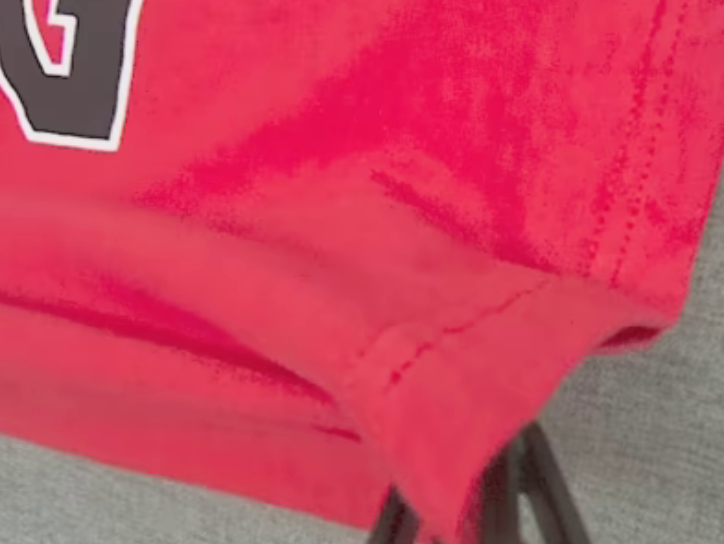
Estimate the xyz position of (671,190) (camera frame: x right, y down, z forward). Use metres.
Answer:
(0.057, -0.015, 0.163)

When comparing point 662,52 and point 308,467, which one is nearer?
point 662,52

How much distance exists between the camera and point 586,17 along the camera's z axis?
17.5cm

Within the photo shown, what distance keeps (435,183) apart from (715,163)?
0.054 m

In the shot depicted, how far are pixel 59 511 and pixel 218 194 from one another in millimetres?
94

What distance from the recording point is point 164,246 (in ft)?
0.642

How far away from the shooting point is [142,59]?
0.228m

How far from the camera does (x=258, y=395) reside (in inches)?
7.35

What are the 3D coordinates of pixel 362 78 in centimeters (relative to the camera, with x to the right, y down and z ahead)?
(0.1, -4.1, 19.8)

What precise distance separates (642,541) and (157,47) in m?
0.157

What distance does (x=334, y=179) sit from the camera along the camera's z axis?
7.77 inches

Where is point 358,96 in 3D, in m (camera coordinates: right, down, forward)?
(0.000, -0.037, 0.198)

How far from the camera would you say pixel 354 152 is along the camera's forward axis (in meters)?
0.197

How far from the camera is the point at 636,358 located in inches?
6.41

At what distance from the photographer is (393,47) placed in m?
0.195

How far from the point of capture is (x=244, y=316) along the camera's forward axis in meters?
0.173

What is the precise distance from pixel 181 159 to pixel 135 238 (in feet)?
0.085

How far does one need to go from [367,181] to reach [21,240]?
0.280 feet
